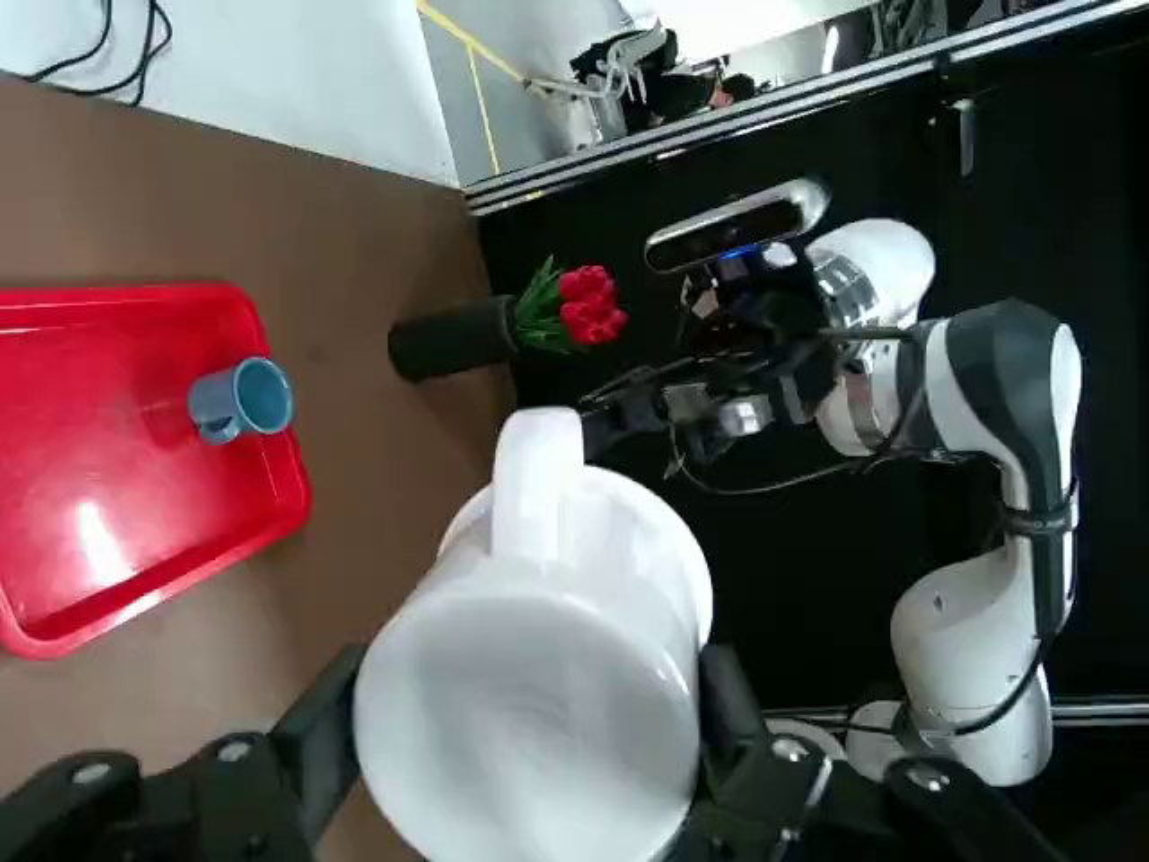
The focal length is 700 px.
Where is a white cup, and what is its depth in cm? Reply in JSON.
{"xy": [528, 686], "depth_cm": 11.9}
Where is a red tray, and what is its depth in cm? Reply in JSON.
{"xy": [126, 510], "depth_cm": 59.4}
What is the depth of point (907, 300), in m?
0.512
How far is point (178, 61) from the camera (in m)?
0.730
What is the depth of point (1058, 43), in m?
1.017
